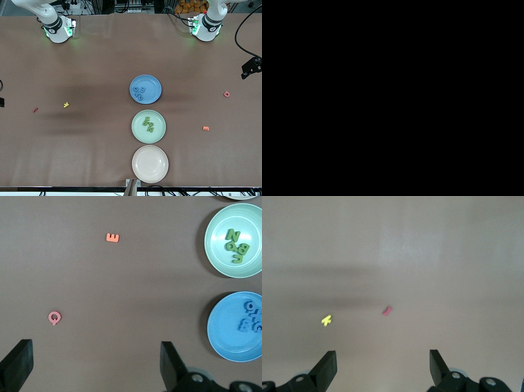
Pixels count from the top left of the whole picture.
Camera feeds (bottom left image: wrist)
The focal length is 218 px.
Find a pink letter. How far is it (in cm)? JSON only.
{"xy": [54, 317], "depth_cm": 59.9}
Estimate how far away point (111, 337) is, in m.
0.609
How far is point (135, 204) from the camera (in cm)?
58.4
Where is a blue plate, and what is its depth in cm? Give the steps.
Location: (225, 330)
Edge pixels: (242, 291), (242, 362)
Size in pixels = 362 − 291 = 71 px
Actual size ≈ 20.0 cm
Depth = focal length × actual size / size in pixels = 218 × 20.0 / 71 = 61.4 cm
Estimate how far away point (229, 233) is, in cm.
58.7
